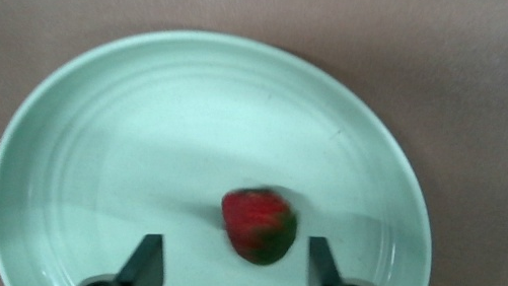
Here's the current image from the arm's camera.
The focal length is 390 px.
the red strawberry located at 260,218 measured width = 1.3 inches
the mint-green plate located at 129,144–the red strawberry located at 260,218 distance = 2.7 inches
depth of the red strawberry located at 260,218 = 6.8 inches
